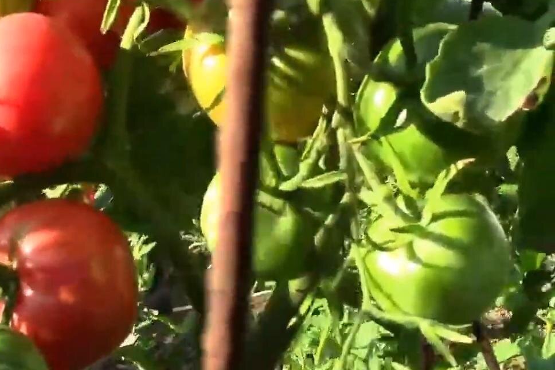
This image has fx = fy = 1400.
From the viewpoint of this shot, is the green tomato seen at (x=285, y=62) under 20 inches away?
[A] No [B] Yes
[A]
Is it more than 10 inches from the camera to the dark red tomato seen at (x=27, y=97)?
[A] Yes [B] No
[A]
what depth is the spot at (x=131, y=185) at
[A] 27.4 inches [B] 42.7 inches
[A]
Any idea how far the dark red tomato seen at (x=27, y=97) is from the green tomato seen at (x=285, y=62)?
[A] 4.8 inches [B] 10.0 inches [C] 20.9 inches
[A]
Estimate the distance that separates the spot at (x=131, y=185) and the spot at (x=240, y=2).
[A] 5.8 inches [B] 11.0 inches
[B]
